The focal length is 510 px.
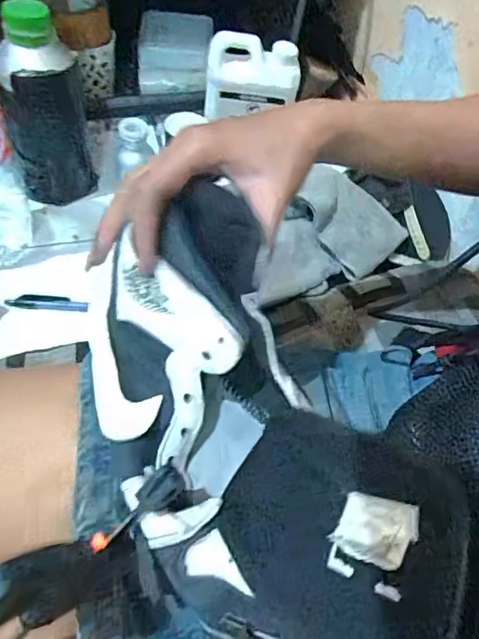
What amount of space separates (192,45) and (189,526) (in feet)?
2.56

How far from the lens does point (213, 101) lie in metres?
0.67

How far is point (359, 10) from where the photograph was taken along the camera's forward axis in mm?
734

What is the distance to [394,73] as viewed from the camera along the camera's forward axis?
0.69 meters

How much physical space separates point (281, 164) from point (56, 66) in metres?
0.35

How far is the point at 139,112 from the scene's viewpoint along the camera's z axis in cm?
74.8

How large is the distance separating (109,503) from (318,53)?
0.73 m

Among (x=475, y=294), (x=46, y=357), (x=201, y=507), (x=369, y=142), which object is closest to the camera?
(x=201, y=507)

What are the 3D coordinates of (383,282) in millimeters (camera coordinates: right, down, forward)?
(168, -44, 573)

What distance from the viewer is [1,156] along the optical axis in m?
0.50

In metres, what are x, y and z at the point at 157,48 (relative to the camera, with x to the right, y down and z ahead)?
(-0.132, -0.440, 0.784)

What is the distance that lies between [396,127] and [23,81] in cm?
39.8

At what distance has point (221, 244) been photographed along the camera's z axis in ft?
0.96

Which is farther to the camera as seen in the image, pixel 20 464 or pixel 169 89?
pixel 169 89

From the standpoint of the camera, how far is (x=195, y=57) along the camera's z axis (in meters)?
0.80

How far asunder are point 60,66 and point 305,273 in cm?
34.7

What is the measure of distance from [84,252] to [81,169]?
0.11 m

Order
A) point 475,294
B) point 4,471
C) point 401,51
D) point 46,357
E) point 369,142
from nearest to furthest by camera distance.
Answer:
point 4,471
point 369,142
point 46,357
point 475,294
point 401,51

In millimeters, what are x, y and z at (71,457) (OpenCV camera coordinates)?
(-92, 74, 307)

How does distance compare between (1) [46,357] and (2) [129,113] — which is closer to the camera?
(1) [46,357]

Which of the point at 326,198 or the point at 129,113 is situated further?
the point at 129,113

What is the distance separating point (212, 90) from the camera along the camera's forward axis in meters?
0.65

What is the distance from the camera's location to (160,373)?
0.30 meters
